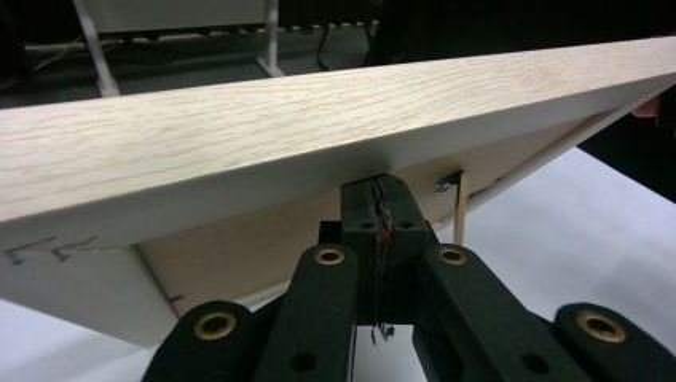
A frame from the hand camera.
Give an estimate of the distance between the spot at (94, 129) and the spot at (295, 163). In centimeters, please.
3.8 cm
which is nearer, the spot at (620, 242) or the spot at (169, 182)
the spot at (169, 182)
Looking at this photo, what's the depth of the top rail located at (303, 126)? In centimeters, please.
7.6 cm
